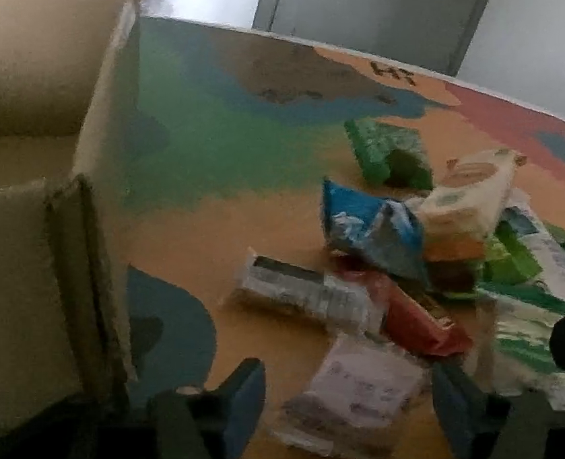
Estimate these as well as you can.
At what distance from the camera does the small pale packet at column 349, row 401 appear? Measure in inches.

6.1 in

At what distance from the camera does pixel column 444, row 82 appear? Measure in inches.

21.7 in

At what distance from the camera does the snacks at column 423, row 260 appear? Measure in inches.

8.8 in

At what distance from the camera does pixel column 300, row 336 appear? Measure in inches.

8.1 in

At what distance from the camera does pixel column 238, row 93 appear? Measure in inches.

15.1 in

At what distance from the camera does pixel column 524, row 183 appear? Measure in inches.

15.2 in

